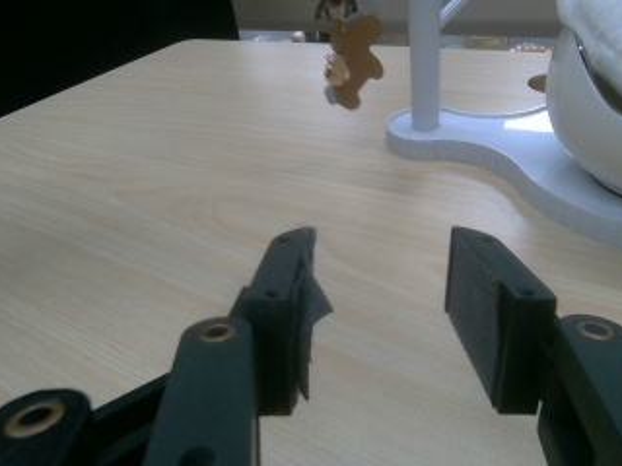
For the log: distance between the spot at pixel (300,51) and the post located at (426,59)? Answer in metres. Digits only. 0.309
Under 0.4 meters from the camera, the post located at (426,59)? yep
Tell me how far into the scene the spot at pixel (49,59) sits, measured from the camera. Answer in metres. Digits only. 0.734
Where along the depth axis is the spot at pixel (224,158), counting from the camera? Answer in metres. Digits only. 0.345
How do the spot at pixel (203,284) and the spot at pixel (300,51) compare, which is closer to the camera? spot at pixel (203,284)
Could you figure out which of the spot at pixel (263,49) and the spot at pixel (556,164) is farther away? spot at pixel (263,49)
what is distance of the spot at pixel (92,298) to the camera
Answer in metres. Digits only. 0.241
